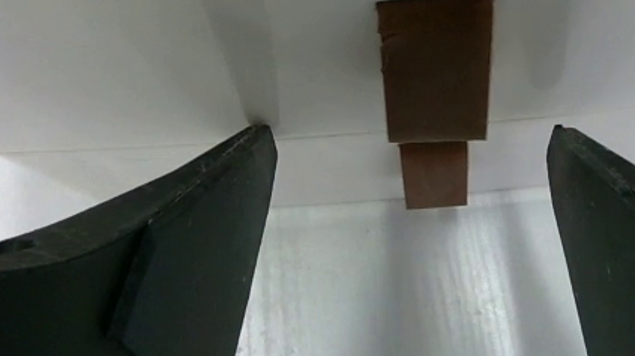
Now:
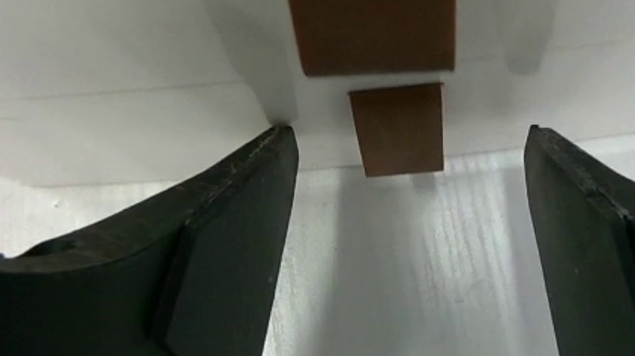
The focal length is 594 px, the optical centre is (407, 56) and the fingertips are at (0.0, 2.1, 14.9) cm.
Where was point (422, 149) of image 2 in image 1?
[452, 189]
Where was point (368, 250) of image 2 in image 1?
[403, 269]
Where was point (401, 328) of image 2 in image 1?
[430, 333]
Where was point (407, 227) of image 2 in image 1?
[434, 250]
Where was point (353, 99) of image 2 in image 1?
[402, 150]
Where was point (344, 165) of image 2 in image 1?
[385, 199]
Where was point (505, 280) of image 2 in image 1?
[516, 295]
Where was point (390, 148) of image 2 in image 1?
[428, 189]
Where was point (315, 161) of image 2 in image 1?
[363, 196]
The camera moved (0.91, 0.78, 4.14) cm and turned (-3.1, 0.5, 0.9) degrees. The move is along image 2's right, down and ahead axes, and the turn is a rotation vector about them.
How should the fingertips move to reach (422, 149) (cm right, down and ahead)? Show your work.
Match in image 1: (452, 189)
Lens distortion: small
Without the rotation = (452, 189) rotated by (3.1, -0.5, -0.9) degrees = (448, 155)
Shift in x = 448 − 422 = 26 px
Pixels from centre = 448 − 407 = 41 px
Depth = (focal length × move right − pixels from centre × move ahead) / shift = (594 × 0.91 − 41 × 4.14) / 26 = (540.54 − 169.74) / 26 = 370.8 / 26 = 14.3 cm
Right of the camera = (x − centre x) × depth / focal length = (422 − 407) × 14.3 / 594 = 0.4 cm
Down from the camera = (y − centre y) × depth / focal length = (149 − 56) × 14.3 / 594 = 2.2 cm
Offset = (right, down, depth) − fingertips = (0.4, 2.2, 14.3) − (0.0, 2.1, 14.9) = (0.4, 0.1, -0.6) cm
Is that point where the fingertips would close? yes
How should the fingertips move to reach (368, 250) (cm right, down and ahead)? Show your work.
Match in image 1: (403, 269)
Lens distortion: small
Without the rotation = (403, 269) rotated by (3.1, -0.5, -0.9) degrees = (401, 233)
Shift in x = 401 − 368 = 33 px
Pixels from centre = 401 − 407 = -6 px
Depth = (focal length × move right − pixels from centre × move ahead) / shift = (594 × 0.91 − (-6) × 4.14) / 33 = (540.54 − (-24.84)) / 33 = 565.38 / 33 = 17.1 cm
Right of the camera = (x − centre x) × depth / focal length = (368 − 407) × 17.1 / 594 = -1.1 cm
Down from the camera = (y − centre y) × depth / focal length = (250 − 56) × 17.1 / 594 = 5.6 cm
Offset = (right, down, depth) − fingertips = (-1.1, 5.6, 17.1) − (0.0, 2.1, 14.9) = (-1.1, 3.5, 2.2) cm
Is that point where the fingertips would close? no
